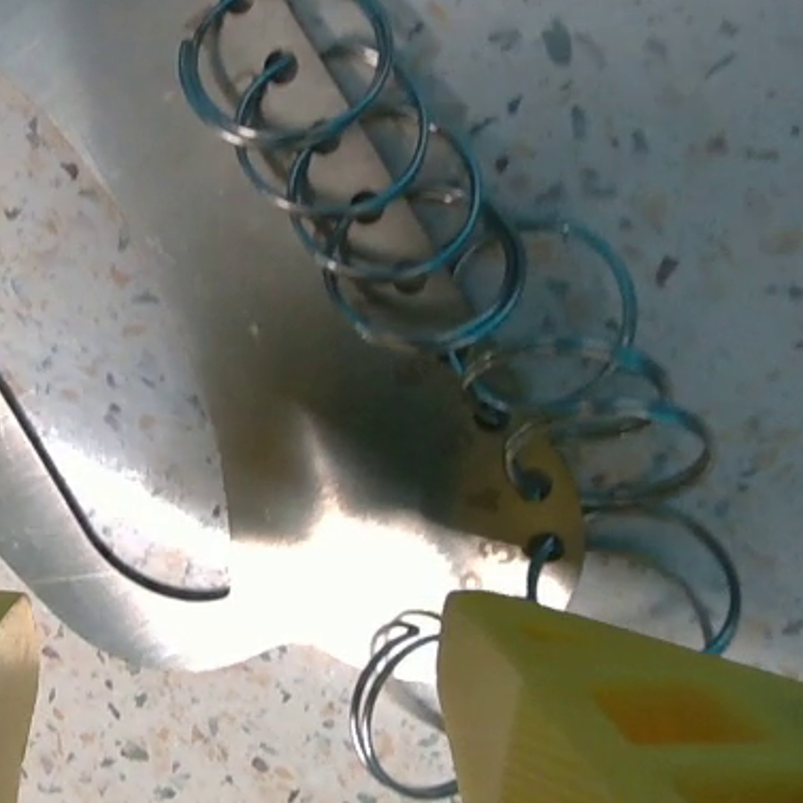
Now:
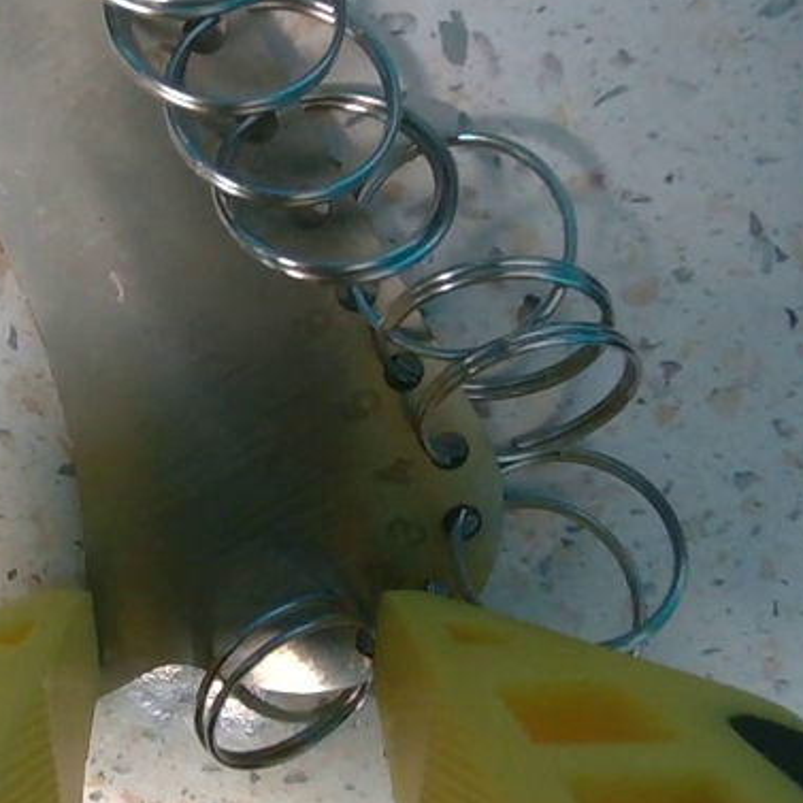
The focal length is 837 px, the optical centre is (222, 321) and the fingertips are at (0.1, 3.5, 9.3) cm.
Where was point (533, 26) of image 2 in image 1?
[632, 18]
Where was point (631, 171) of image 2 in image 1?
[752, 131]
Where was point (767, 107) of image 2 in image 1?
out of view
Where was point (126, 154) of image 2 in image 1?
[264, 228]
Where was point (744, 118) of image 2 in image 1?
out of view
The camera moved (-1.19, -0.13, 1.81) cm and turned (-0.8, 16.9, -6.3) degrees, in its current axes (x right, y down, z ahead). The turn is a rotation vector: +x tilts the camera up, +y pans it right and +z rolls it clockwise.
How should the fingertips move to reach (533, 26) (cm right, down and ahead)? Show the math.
In image 1: (632, 18)
Lens distortion: small
Corrected for the turn = (632, 18) rotated by (0.8, -16.9, 6.3) degrees = (387, 64)
Parallax in x = 387 - 533 = -146 px
Pixels from centre = 387 - 222 = 165 px
Depth = (focal length * move right - pixels from centre * move ahead) / parallax = (837 * (-1.19) - 165 * 1.81) / (-146) = (-996.03 - 298.65) / (-146) = -1294.68 / (-146) = 8.9 cm
Right of the camera = (x - centre x) * depth / focal length = (533 - 222) * 8.9 / 837 = 3.3 cm
Down from the camera = (y - centre y) * depth / focal length = (26 - 321) * 8.9 / 837 = -3.1 cm
Offset = (right, down, depth) - fingertips = (3.3, -3.1, 8.9) - (0.1, 3.5, 9.3) = (3.2, -6.6, -0.4) cm
Between the fingers? no
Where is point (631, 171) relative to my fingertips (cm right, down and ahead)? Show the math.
In image 1: (752, 131)
Lens distortion: small
Corrected for the turn = (752, 131) rotated by (0.8, -16.9, 6.3) degrees = (470, 183)
Parallax in x = 470 - 631 = -161 px
Pixels from centre = 470 - 222 = 248 px
Depth = (focal length * move right - pixels from centre * move ahead) / parallax = (837 * (-1.19) - 248 * 1.81) / (-161) = (-996.03 - 448.88) / (-161) = -1444.91 / (-161) = 9.0 cm
Right of the camera = (x - centre x) * depth / focal length = (631 - 222) * 9.0 / 837 = 4.4 cm
Down from the camera = (y - centre y) * depth / focal length = (171 - 321) * 9.0 / 837 = -1.6 cm
Offset = (right, down, depth) - fingertips = (4.4, -1.6, 9.0) - (0.1, 3.5, 9.3) = (4.3, -5.1, -0.3) cm
Between the fingers? no
